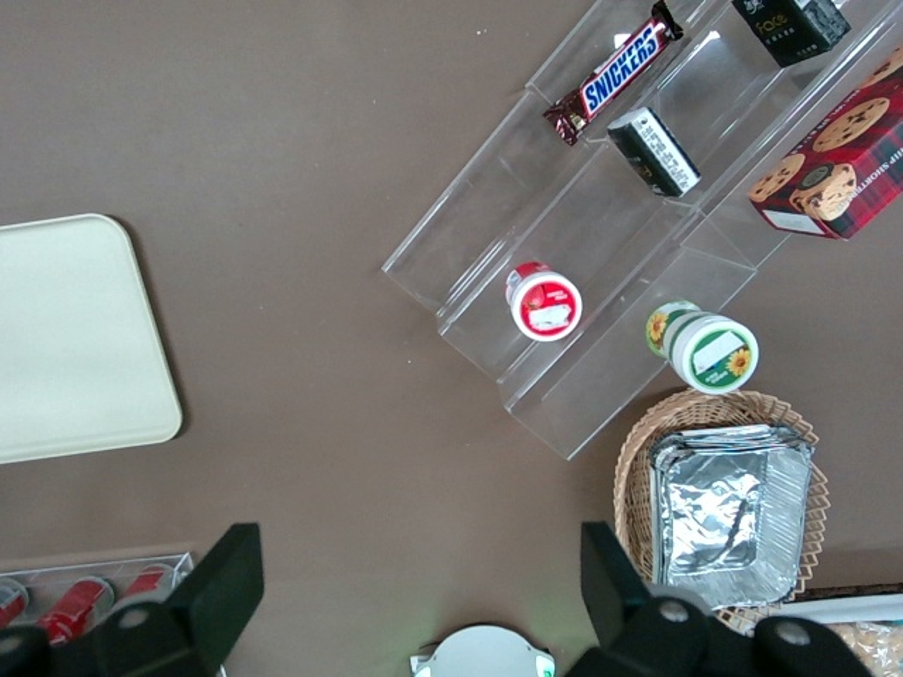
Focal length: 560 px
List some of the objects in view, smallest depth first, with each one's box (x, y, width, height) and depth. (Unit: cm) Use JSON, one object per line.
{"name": "white plastic bottle", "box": [646, 302, 113, 93], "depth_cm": 38.2}
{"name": "white plastic bottle", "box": [505, 261, 78, 80], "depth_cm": 39.1}
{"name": "chocolate bar", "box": [608, 107, 92, 90], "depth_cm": 40.6}
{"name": "chocolate bar", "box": [543, 0, 140, 145], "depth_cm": 46.9}
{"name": "clear plastic tray", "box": [384, 0, 519, 457], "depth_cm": 56.9}
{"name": "silver foil package", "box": [650, 425, 163, 183], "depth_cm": 60.0}
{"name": "wicker basket", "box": [614, 391, 216, 242], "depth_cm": 62.2}

